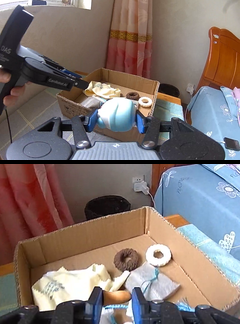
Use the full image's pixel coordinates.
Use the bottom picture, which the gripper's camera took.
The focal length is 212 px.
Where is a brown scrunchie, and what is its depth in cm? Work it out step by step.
Pixel: (126, 259)
Endpoints: (115, 267), (138, 252)
Size in the image = √((138 - 115)² + (267 - 252)²) = 27 px
Real size ≈ 4.7 cm
Distance = focal length × real size / size in the image = 212 × 4.7 / 27 = 36.9 cm
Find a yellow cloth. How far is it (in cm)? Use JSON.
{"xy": [66, 282], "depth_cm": 32.1}
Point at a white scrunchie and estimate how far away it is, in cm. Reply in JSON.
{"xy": [158, 255], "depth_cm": 37.5}
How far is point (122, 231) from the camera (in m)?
0.415
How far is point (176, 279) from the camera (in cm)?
33.0
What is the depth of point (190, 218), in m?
1.006
